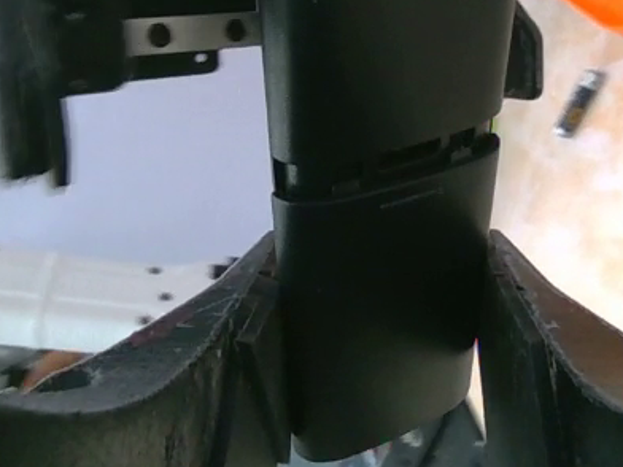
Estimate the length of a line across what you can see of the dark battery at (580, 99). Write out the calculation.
Real size ≈ 4.4 cm
Edge pixels: (559, 136), (598, 70)
Size in the image = sqrt((598 - 559)^2 + (136 - 70)^2) = 77 px
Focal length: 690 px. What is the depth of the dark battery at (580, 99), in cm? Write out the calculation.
Depth = focal length * real size / size in the image = 690 * 4.4 / 77 = 39.4 cm
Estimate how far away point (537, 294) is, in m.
0.10
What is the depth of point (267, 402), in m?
0.09
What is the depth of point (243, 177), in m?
0.79
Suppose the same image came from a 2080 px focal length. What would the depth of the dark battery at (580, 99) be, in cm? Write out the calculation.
Depth = focal length * real size / size in the image = 2080 * 4.4 / 77 = 118.9 cm
